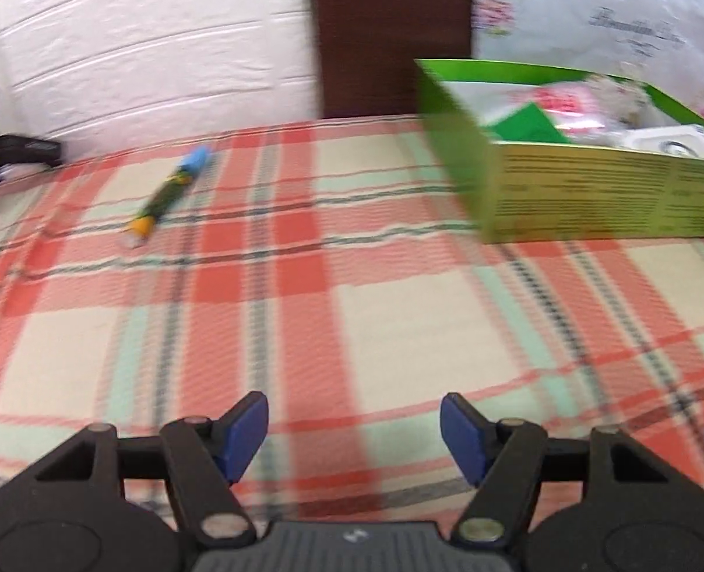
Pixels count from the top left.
Can you see whether the spot at [97, 208] or the spot at [517, 325] is farther from the camera?
The spot at [97, 208], it's more distant.
Less than 16 cm between the lens and the spot at [701, 247]?
No.
Is the spot at [552, 284] more than 40 cm from where the picture was taken?
No.
depth from camera for the spot at [623, 364]
18.4 cm, roughly.
Work out how far the spot at [228, 160] is from the camera's viewpoint.
Close to 36.6 cm.
